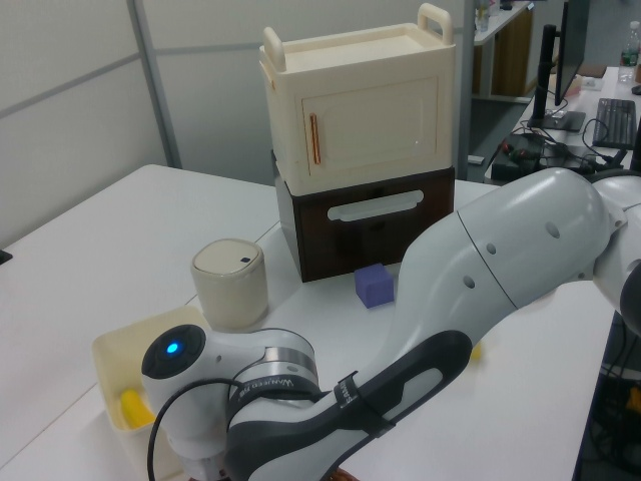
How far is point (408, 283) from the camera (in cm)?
55.9
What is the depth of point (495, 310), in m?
0.546
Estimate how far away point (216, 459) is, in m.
0.659
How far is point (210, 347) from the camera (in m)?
0.602
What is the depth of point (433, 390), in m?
0.547
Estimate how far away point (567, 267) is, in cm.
53.1
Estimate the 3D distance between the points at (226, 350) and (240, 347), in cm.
1.5
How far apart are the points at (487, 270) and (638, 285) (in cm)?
12.2
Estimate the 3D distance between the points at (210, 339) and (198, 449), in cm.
12.9
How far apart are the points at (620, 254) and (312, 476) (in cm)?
33.8
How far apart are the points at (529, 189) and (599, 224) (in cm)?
6.5
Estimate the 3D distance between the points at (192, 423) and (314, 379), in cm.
13.0
